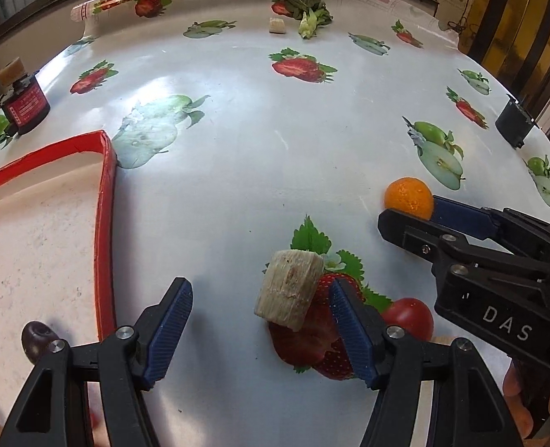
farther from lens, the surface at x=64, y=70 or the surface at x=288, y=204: The surface at x=64, y=70
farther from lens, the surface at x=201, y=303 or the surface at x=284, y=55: The surface at x=284, y=55
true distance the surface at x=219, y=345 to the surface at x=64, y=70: 0.46 m
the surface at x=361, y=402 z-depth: 0.11 m
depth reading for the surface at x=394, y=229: 0.13 m
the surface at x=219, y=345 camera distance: 0.12 m
